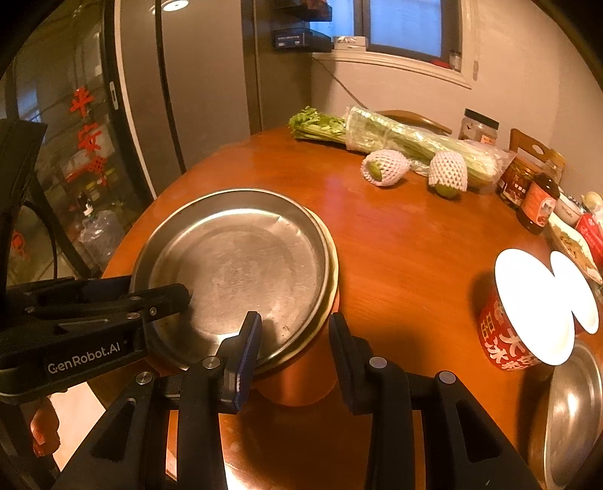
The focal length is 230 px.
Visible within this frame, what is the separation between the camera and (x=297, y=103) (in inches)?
41.25

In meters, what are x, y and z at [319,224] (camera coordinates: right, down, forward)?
(0.015, -0.023, 0.161)

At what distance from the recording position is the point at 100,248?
0.961 m

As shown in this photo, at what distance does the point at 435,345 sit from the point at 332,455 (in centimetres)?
10.6

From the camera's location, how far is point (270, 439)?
10.6 centimetres

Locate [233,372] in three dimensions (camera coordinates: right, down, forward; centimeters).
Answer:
(-2.2, 4.0, 7.2)

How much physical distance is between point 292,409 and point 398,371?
0.083 meters

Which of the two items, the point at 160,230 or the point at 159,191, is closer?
the point at 160,230

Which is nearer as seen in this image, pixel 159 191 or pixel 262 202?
pixel 262 202

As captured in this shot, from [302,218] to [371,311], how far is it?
0.087 metres

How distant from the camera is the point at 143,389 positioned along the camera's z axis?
0.182 ft

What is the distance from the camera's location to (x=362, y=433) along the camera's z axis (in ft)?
0.349

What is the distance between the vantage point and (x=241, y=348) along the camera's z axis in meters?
0.087

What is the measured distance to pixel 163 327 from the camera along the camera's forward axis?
0.431 feet

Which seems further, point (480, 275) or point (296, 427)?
point (480, 275)

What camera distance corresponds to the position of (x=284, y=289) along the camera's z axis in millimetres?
150

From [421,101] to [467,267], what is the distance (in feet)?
4.132
